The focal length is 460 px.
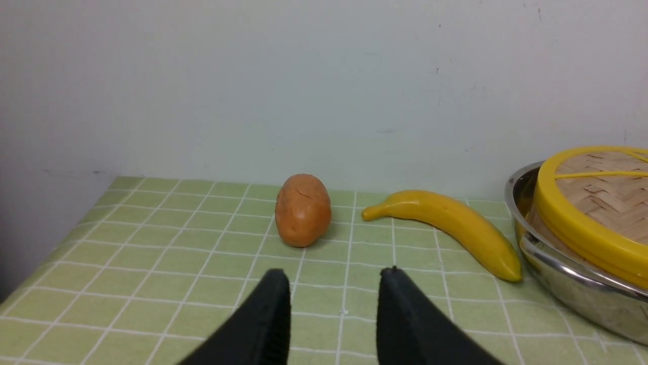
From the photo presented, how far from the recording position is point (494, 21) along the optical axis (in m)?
0.49

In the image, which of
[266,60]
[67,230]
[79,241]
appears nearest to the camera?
[79,241]

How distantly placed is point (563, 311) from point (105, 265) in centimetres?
43.0

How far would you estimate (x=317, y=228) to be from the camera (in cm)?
47.2

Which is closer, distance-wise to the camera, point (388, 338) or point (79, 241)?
point (388, 338)

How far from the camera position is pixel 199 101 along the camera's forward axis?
0.57 meters

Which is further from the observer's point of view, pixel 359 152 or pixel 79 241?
pixel 359 152

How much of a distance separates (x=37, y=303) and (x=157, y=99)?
10.90 inches

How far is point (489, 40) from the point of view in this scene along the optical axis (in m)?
0.50

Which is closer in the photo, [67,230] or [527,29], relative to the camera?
[527,29]

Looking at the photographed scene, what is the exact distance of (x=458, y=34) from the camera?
1.650 ft

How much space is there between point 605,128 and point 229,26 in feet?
1.48

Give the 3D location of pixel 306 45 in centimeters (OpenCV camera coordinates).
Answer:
(-2.3, -16.3, 52.6)

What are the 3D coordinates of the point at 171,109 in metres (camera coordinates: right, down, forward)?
(-0.195, -0.100, 0.580)

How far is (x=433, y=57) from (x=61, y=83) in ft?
1.50

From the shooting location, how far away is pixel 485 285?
0.44 m

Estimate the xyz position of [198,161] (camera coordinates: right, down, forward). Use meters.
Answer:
(-0.171, -0.035, 0.613)

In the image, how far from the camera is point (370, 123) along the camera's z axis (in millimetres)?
564

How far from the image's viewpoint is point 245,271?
44.7 centimetres

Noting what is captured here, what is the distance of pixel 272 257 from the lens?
18.44 inches

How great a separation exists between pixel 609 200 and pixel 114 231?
489 millimetres

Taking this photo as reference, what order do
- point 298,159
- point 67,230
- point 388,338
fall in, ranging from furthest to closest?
1. point 67,230
2. point 298,159
3. point 388,338

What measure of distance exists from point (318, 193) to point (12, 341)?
294mm
